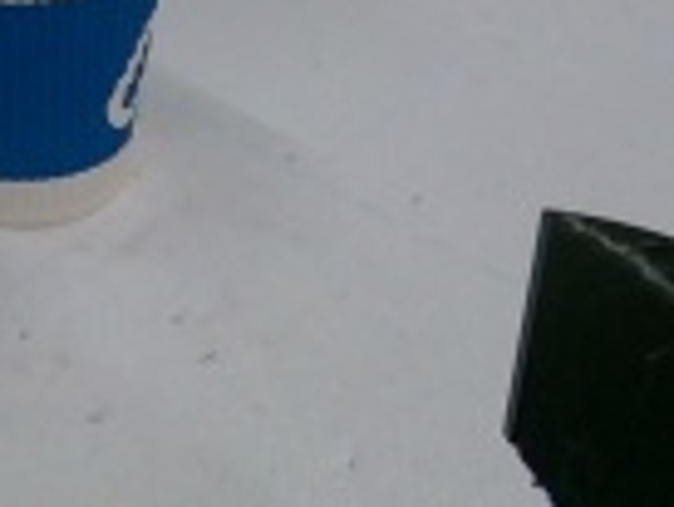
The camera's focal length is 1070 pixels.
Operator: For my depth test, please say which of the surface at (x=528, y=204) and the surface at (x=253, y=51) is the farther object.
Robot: the surface at (x=253, y=51)
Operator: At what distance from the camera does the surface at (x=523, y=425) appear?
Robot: 12 cm
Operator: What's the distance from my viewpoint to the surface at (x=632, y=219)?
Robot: 32 cm
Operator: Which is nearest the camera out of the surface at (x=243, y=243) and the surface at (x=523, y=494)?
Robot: the surface at (x=523, y=494)
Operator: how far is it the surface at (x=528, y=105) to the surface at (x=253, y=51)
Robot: 9 cm
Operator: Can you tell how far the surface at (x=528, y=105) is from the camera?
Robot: 36 cm
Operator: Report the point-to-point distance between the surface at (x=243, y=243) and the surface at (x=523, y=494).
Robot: 10 cm
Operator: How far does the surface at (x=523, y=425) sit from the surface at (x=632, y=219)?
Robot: 21 cm
